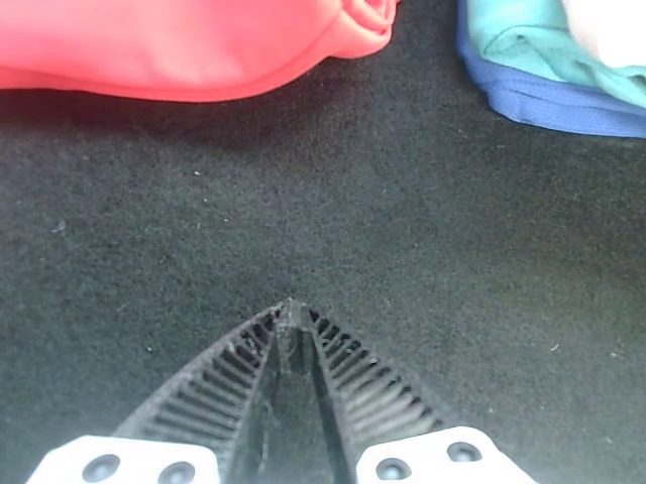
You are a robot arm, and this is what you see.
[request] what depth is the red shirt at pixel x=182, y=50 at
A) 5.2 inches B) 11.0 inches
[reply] A)
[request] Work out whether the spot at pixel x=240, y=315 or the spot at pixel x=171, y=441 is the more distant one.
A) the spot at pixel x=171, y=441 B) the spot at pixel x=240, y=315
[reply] B)
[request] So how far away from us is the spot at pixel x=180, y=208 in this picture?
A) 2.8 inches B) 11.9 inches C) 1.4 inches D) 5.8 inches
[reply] D)
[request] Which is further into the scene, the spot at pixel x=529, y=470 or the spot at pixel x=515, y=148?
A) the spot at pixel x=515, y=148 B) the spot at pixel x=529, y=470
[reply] A)
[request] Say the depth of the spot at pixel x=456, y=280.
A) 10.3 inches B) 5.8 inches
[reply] B)
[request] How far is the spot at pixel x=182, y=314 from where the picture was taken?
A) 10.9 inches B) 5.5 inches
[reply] B)
